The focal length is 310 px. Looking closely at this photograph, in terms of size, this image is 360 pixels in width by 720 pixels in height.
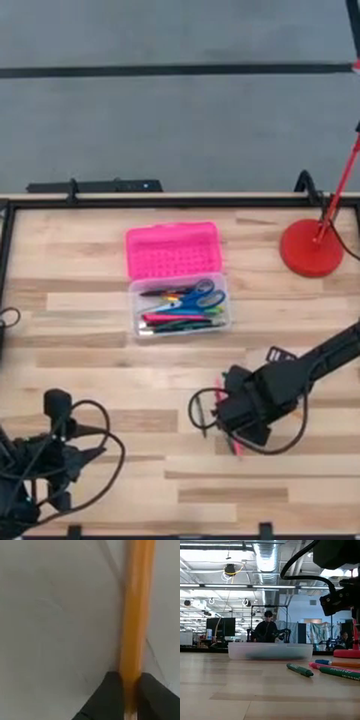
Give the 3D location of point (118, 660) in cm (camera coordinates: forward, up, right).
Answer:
(10.4, -1.0, 1.0)

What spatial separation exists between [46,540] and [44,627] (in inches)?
1.03

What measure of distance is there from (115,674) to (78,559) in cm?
3.9

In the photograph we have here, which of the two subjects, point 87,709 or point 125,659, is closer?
point 87,709

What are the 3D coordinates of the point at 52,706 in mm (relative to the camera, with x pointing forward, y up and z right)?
(105, -26, -13)

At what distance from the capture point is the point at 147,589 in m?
0.095

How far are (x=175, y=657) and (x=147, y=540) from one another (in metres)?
0.042

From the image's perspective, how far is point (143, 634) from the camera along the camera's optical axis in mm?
99

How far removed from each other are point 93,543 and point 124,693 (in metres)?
0.045

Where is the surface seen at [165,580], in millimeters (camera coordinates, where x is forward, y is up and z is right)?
(99, 16, 24)

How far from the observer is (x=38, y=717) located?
10.5 cm

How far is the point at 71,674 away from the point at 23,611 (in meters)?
0.026

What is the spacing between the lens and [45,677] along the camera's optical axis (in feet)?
0.334

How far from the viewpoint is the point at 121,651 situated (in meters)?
0.102

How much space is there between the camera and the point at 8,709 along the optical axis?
10.3 cm

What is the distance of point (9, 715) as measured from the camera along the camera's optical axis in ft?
0.340

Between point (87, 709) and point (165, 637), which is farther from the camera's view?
point (165, 637)

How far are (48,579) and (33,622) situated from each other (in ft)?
0.046

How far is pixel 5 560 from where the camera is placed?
0.294 ft

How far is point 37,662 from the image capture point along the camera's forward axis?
10.0 cm
